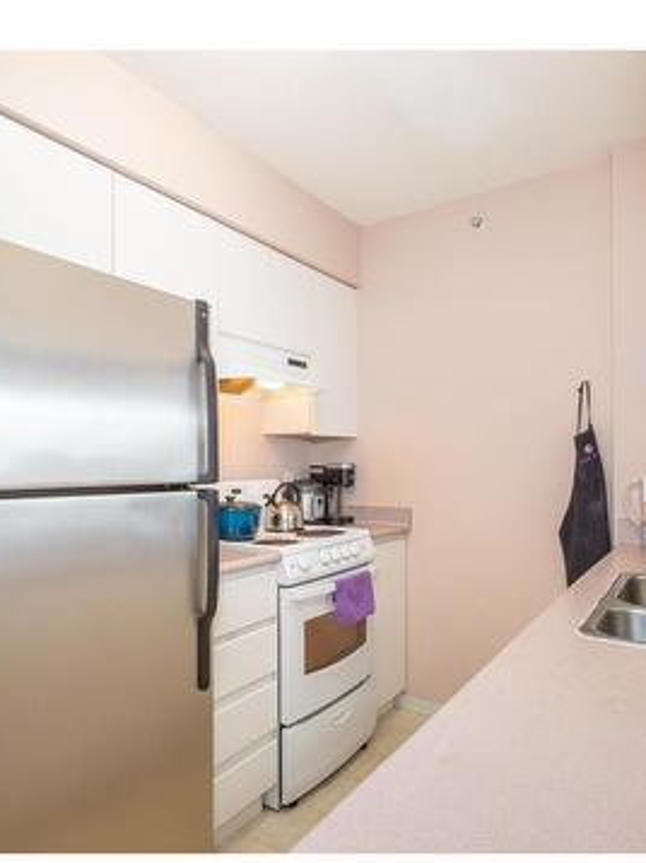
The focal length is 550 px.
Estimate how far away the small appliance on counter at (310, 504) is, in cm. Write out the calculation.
Edge pixels: (310, 480), (316, 523)
True size ≈ 22.0 cm
Size in the image = sqrt((316 - 310)^2 + (523 - 480)^2) = 43 px
Depth = focal length * true size / size in the image = 550 * 22.0 / 43 = 281.4 cm
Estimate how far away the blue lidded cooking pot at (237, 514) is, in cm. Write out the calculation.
Edge pixels: (239, 488), (239, 541)
True size ≈ 21.4 cm
Size in the image = 541 - 488 = 53 px
Depth = focal length * true size / size in the image = 550 * 21.4 / 53 = 222.1 cm
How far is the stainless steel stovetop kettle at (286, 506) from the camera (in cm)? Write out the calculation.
Edge pixels: (283, 481), (283, 532)
True size ≈ 22.4 cm
Size in the image = 532 - 481 = 51 px
Depth = focal length * true size / size in the image = 550 * 22.4 / 51 = 241.6 cm
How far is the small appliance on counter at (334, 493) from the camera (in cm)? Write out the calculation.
Edge pixels: (331, 463), (331, 524)
True size ≈ 31.2 cm
Size in the image = 524 - 463 = 61 px
Depth = focal length * true size / size in the image = 550 * 31.2 / 61 = 281.3 cm
